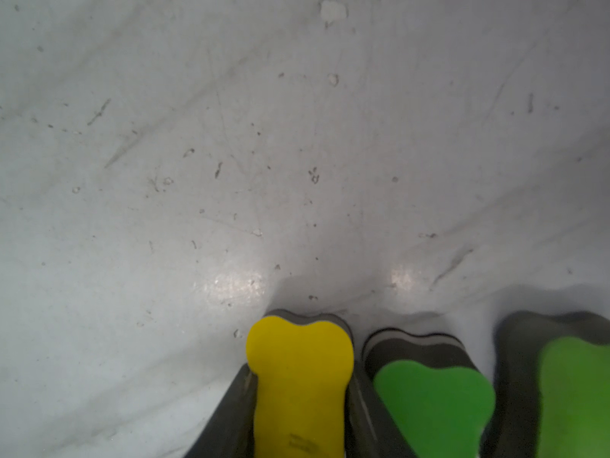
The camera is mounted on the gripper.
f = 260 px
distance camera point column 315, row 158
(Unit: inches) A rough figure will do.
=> 4 in
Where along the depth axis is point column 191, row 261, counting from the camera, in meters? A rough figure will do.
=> 0.10 m
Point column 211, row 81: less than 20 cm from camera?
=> yes
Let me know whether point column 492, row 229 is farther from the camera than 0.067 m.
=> yes
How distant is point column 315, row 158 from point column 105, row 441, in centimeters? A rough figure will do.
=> 17 cm
